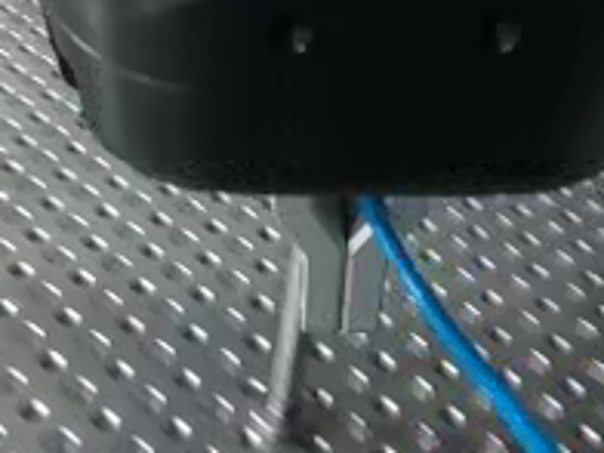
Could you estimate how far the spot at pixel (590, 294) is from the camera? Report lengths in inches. 13.4
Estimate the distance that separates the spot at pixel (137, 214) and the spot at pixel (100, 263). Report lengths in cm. 3.2
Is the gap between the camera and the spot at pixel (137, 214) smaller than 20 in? Yes
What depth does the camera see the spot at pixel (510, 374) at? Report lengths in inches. 11.8
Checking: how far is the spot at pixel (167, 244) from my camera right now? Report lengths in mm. 328
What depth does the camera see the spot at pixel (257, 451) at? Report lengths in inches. 10.1
